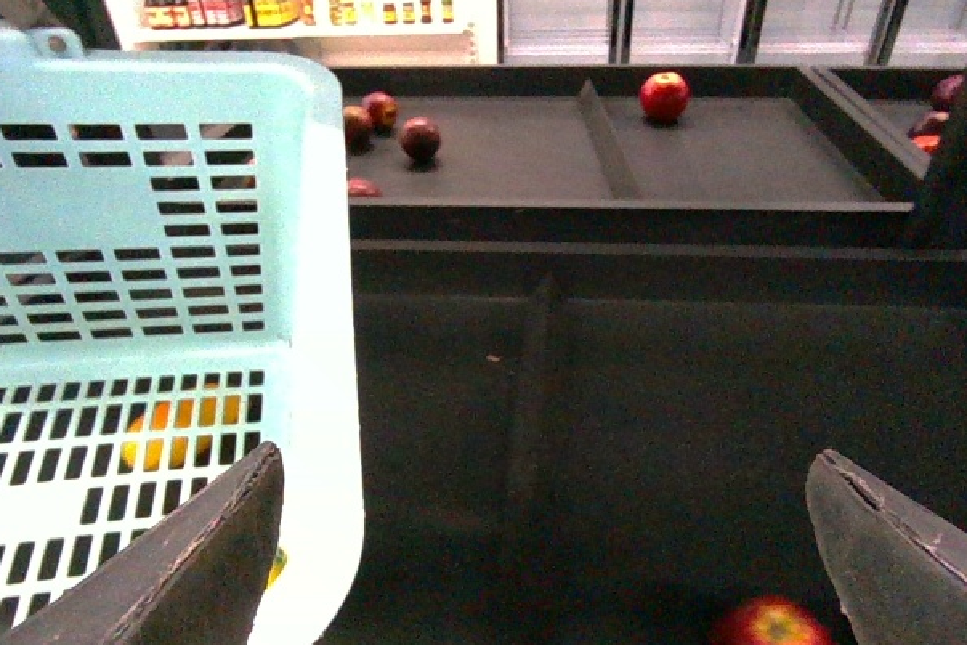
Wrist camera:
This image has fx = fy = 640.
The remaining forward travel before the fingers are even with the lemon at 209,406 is 23.2 centimeters.
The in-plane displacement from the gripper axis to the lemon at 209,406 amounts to 18.0 centimeters left and 16.4 centimeters down.
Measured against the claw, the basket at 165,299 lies left.
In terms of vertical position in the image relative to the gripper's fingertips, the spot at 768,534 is further down.
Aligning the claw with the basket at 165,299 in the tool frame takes 21.0 centimeters left and 11.1 centimeters down.
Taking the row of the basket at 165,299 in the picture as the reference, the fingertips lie below it.
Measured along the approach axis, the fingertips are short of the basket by 27.1 centimeters.
